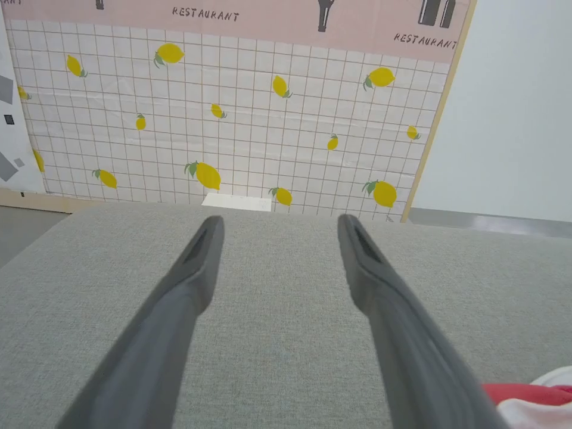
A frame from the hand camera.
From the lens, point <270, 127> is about 86 cm away.
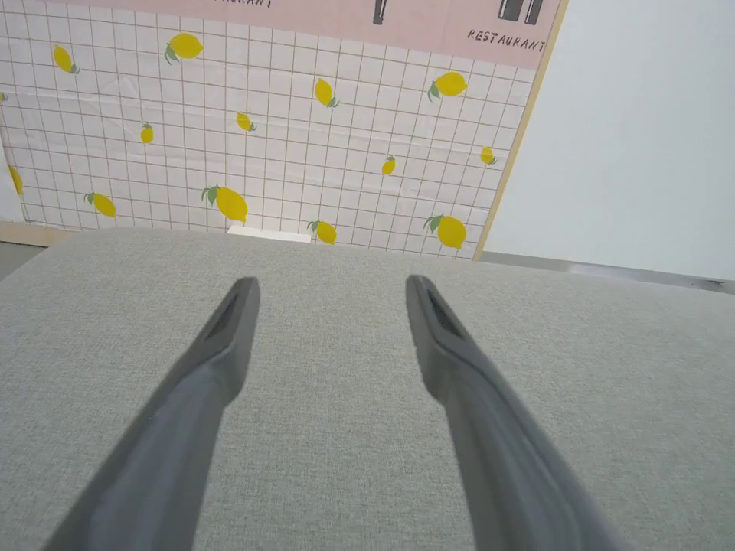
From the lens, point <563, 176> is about 117 cm away.
